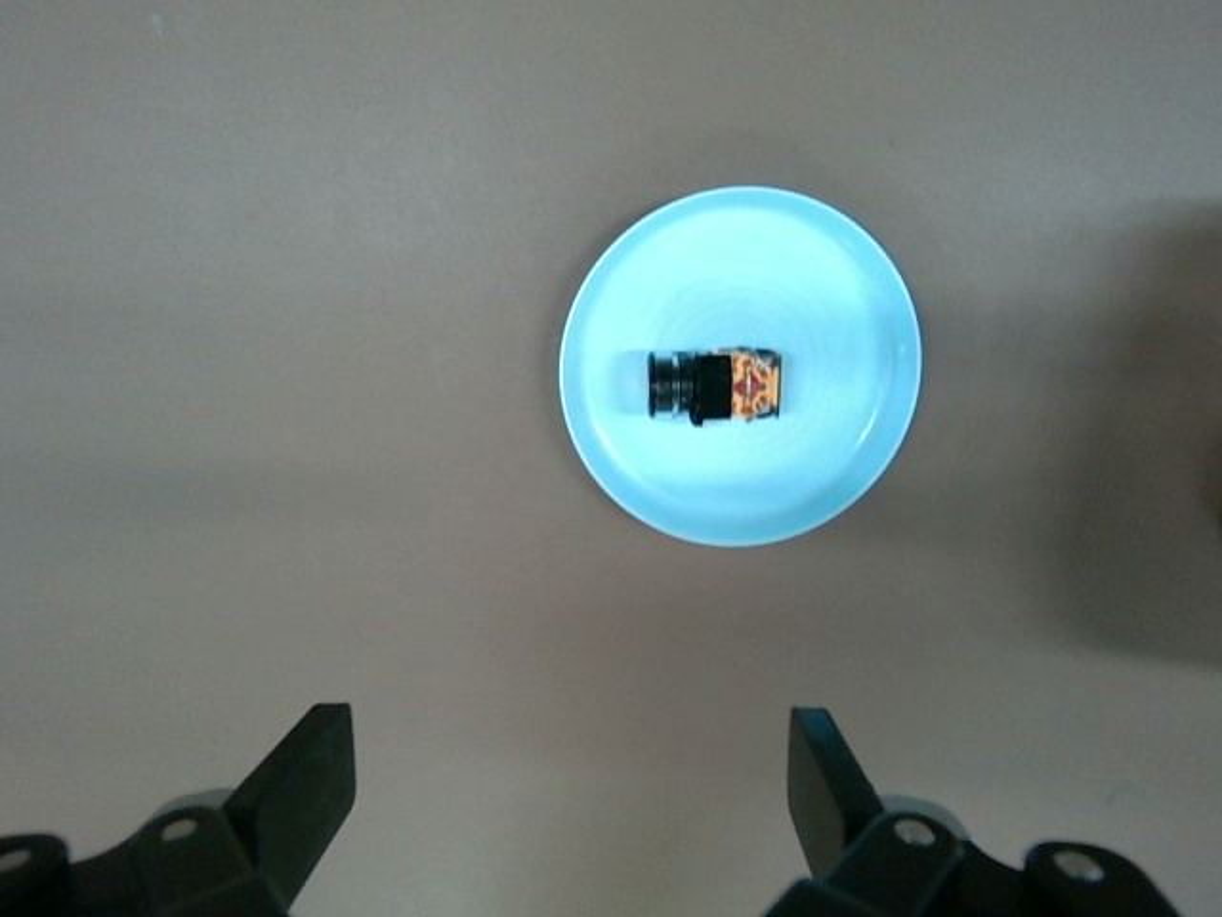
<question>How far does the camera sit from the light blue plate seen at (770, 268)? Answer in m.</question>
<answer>0.38</answer>
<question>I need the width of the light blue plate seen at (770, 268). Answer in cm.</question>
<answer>19</answer>
